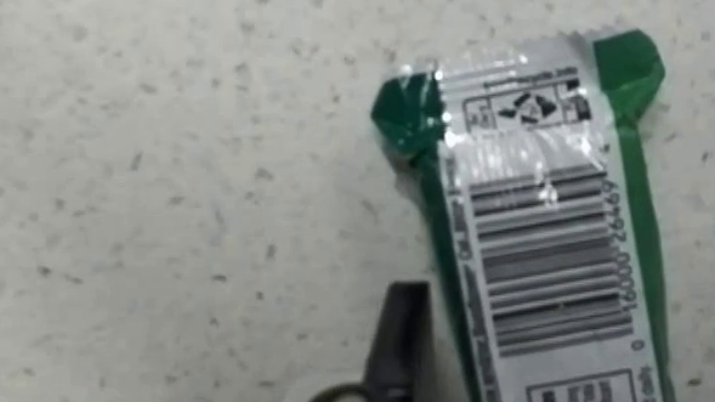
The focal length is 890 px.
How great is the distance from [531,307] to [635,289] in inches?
0.75

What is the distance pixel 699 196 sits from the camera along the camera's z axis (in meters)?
0.170

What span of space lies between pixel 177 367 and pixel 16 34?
75 mm

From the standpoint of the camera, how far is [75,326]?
19.8cm

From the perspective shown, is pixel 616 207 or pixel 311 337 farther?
pixel 311 337

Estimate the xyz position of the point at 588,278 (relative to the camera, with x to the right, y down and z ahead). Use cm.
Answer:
(4.1, 1.4, 15.5)

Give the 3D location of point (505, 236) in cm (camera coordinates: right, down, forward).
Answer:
(2.7, 0.6, 15.7)

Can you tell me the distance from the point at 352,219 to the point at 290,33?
0.039 metres

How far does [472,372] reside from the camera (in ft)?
0.530

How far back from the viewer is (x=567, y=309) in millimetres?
155

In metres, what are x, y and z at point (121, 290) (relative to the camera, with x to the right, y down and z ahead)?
(-0.048, 0.019, 0.195)

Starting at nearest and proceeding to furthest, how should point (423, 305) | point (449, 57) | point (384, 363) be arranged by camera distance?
1. point (384, 363)
2. point (423, 305)
3. point (449, 57)

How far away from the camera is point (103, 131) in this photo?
0.191m

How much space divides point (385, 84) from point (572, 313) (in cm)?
5.5

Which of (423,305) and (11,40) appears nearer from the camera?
(423,305)

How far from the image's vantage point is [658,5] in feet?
0.549

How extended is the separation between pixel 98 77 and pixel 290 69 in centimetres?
3.9

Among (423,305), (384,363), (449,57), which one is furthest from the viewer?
(449,57)

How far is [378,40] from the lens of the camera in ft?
0.586

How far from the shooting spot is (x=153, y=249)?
0.632ft

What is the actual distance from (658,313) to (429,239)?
0.162 ft

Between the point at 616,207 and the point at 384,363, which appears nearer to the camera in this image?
the point at 384,363

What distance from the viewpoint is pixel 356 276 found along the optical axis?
185mm
